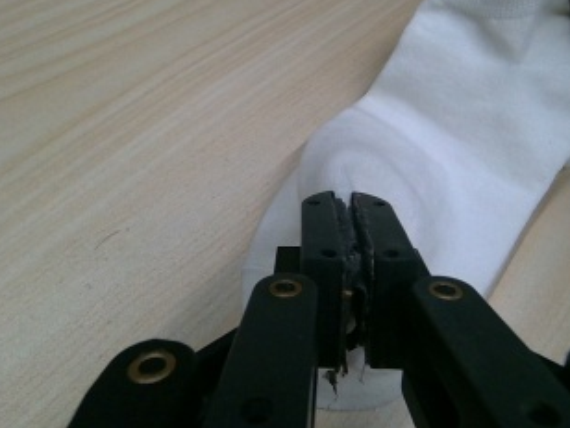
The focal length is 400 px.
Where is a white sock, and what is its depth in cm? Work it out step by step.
Pixel: (495, 93)
Edge pixels: (357, 102), (523, 225)
Apparent span = √((523 - 357)² + (225 - 102)²) = 207 px
Physical span ≈ 8.2 cm
Distance from the camera = focal length · physical span / apparent span = 400 · 8.2 / 207 = 15.8 cm
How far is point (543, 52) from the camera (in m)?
0.156
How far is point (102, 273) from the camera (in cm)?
12.4
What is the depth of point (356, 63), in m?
0.188
